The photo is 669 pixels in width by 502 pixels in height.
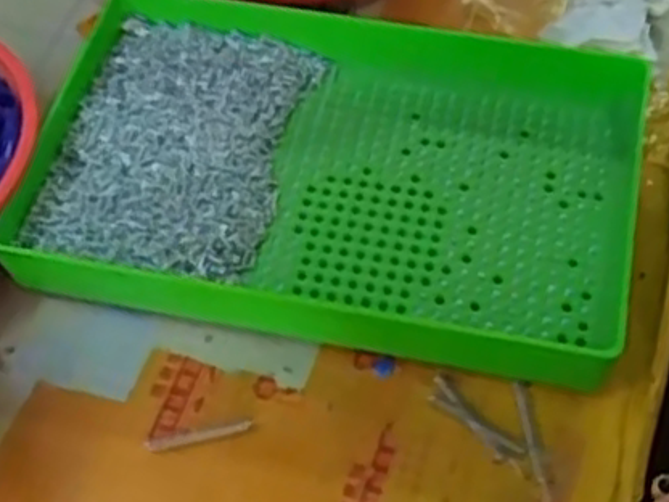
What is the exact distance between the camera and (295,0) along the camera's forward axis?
0.458m

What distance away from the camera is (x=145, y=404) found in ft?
1.317

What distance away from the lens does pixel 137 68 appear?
465mm

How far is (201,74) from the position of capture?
458 millimetres

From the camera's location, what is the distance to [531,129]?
17.68 inches

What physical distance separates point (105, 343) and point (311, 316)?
0.298 ft

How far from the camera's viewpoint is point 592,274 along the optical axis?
40.6cm

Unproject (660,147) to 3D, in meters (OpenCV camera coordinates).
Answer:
(0.146, -0.046, 0.454)

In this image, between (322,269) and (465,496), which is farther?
(322,269)

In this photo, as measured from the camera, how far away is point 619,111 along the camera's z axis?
43.9 centimetres

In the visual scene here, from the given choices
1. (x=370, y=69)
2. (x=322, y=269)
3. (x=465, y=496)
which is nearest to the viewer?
(x=465, y=496)

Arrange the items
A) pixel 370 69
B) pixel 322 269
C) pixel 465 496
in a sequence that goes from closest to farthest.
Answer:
pixel 465 496, pixel 322 269, pixel 370 69

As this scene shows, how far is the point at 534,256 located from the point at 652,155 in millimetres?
84

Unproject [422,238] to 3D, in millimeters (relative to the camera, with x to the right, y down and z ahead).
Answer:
(36, -5, 421)

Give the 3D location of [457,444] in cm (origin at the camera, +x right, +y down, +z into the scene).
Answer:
(4.5, 7.1, 38.1)

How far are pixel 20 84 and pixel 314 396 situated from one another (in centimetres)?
18.1

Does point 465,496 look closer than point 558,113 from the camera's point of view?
Yes

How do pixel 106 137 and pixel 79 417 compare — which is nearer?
pixel 79 417

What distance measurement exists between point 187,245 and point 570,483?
17.2cm

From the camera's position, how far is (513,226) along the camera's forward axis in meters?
0.423

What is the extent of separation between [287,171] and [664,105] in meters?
0.177

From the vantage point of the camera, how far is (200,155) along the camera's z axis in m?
0.436

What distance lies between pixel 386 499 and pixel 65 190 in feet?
0.594
